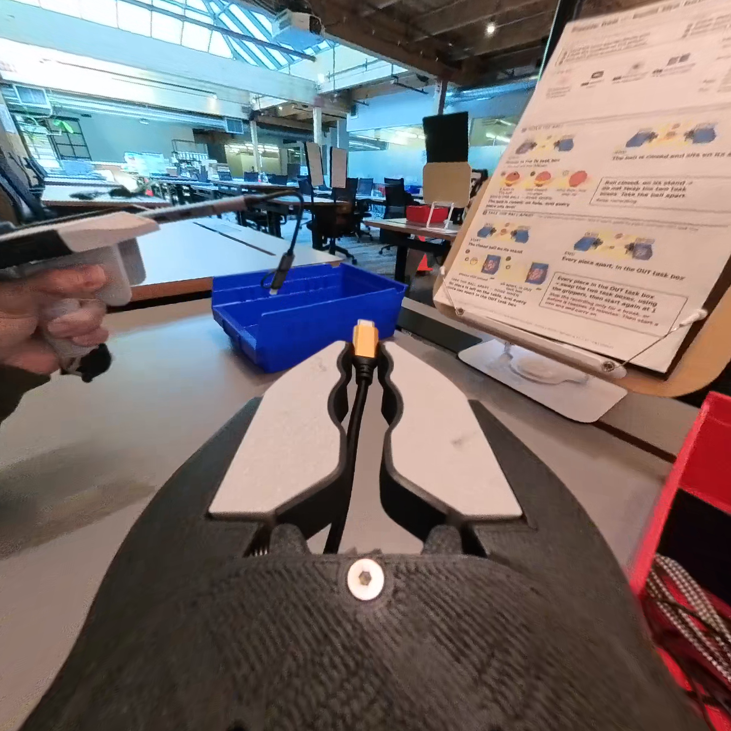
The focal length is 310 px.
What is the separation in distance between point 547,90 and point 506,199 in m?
0.165

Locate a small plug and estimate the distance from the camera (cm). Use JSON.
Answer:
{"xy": [281, 273], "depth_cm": 44.5}

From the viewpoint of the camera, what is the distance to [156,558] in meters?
0.056

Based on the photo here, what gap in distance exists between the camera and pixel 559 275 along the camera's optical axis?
15.17 inches

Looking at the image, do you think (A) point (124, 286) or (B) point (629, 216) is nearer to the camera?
(A) point (124, 286)

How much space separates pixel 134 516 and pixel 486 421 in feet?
1.042

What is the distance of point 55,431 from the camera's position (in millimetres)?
345

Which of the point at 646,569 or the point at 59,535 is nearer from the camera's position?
the point at 646,569

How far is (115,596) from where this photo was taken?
5.1 cm

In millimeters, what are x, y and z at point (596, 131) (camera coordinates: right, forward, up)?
(292, 388, 296)

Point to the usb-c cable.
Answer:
(356, 427)

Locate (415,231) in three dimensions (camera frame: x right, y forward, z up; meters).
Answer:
(0.327, 2.002, 0.876)

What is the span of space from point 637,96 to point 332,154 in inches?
120.78

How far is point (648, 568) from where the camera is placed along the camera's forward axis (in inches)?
5.99

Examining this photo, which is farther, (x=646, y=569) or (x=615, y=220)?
(x=615, y=220)

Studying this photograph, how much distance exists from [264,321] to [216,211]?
0.188 meters

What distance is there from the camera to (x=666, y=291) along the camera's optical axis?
32.4 cm

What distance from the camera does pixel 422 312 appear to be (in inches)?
29.11

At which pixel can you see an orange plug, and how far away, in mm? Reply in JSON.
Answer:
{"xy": [365, 336], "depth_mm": 141}

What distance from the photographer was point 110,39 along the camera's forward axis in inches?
186.43
